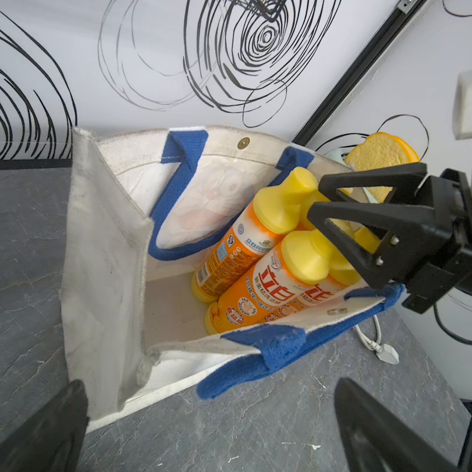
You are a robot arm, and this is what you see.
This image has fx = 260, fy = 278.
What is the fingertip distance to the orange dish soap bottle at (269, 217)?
roughly 19.8 cm
